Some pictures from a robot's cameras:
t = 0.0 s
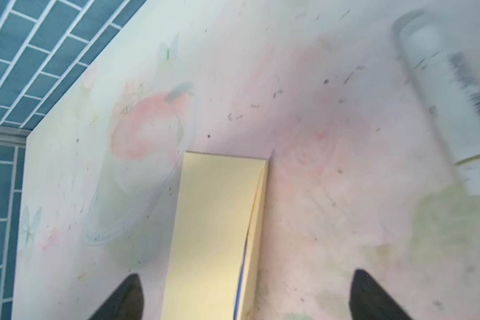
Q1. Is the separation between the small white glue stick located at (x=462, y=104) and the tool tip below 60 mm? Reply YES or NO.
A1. NO.

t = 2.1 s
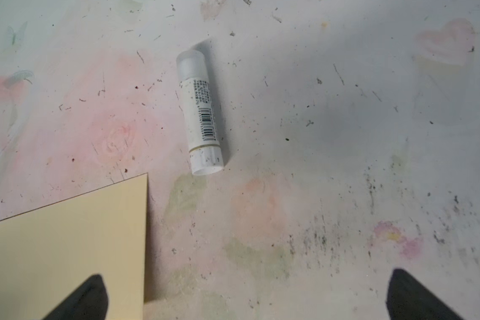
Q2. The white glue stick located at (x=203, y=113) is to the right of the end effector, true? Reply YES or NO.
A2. NO.

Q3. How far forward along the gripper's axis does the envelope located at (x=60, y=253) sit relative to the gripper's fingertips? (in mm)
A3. Around 128 mm forward.

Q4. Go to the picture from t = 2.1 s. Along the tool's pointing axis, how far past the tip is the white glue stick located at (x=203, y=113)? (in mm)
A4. 143 mm in the pointing direction.

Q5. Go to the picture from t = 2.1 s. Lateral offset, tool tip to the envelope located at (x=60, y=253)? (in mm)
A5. Around 170 mm to the left.

